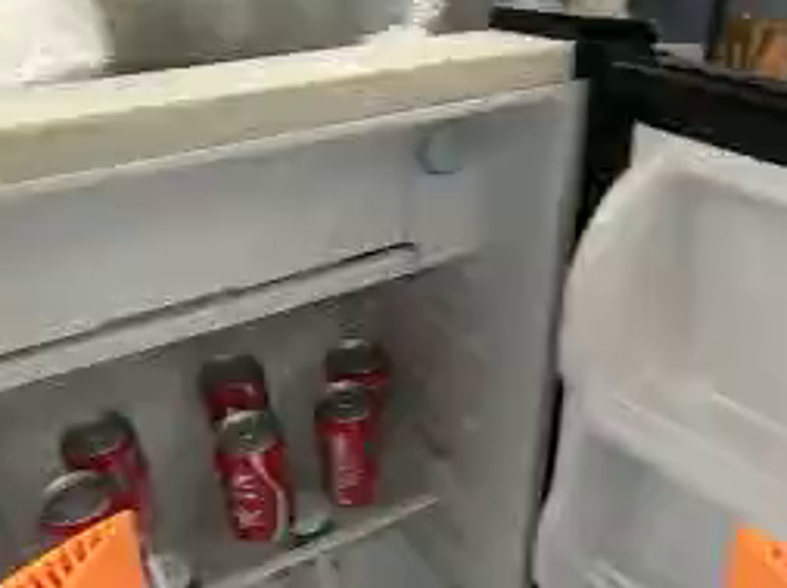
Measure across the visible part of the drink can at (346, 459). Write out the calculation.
True size ≈ 10.8 cm
Edge pixels: (346, 384), (346, 505)
Size in pixels = 505 − 384 = 121 px
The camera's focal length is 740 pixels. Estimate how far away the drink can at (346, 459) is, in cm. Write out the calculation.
Distance = focal length × true size / size in pixels = 740 × 10.8 / 121 = 66.0 cm
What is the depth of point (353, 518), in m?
0.691
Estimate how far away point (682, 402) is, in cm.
41.7
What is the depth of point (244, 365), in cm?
66.5
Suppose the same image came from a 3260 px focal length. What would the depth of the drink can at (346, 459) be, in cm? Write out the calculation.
Distance = focal length × true size / size in pixels = 3260 × 10.8 / 121 = 291.0 cm
